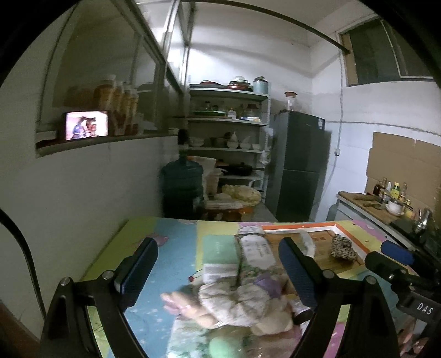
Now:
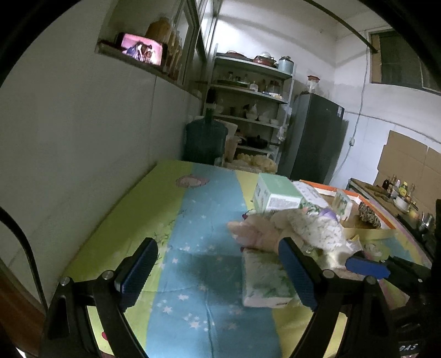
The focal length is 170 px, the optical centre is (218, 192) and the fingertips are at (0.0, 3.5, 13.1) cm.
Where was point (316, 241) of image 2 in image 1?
[231, 318]
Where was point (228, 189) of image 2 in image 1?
[184, 247]
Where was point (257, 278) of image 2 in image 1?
[176, 342]
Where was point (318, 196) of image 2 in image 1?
[266, 253]
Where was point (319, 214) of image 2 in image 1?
[252, 282]
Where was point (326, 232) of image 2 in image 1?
[244, 308]
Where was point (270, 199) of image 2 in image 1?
[205, 268]
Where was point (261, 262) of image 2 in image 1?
[184, 329]
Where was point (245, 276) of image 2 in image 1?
[169, 338]
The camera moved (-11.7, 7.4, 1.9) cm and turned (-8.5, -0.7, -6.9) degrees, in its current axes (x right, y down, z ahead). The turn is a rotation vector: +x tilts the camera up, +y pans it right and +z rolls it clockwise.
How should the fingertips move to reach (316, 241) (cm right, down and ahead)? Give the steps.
In image 1: (231, 318)
Lens distortion: too large to triangulate
Estimated depth ~ 16.3 cm
Right of the camera ~ 11.0 cm
Down from the camera ~ 5.6 cm
From the fingertips = (right, down, depth) - fingertips = (11.0, 5.6, 16.3) - (0.0, 3.5, 13.1) = (11.0, 2.1, 3.2) cm
Would the fingertips close on that exact spot? no
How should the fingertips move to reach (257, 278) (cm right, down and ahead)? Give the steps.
In image 1: (176, 342)
Lens distortion: too large to triangulate
Estimated depth ~ 16.2 cm
Right of the camera ~ 4.1 cm
Down from the camera ~ 9.2 cm
From the fingertips = (right, down, depth) - fingertips = (4.1, 9.2, 16.2) - (0.0, 3.5, 13.1) = (4.1, 5.7, 3.1) cm
Would the fingertips close on that exact spot? no
